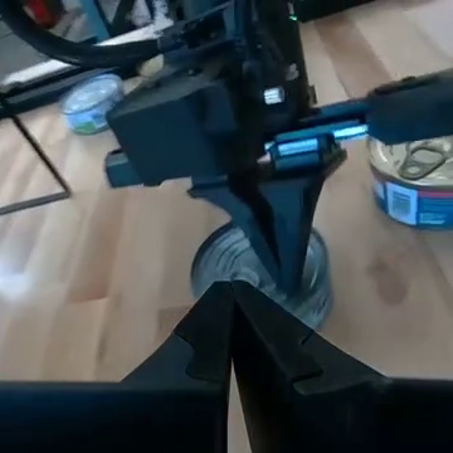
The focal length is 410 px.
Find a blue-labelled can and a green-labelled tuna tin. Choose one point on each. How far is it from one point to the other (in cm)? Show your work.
Blue-labelled can: at (441, 175), depth ≈ 23.8 cm
Green-labelled tuna tin: at (97, 93), depth ≈ 49.6 cm
Gap in the image plane ≈ 29.7 cm
Depth gap = 49.6 − 23.8 = 25.8 cm
Straight-line distance = √(gap in the image plane² + depth gap²) = √(29.7² + 25.8²) = 39.3 cm
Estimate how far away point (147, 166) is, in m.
0.171
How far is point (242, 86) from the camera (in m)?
0.160
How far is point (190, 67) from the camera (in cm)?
18.1
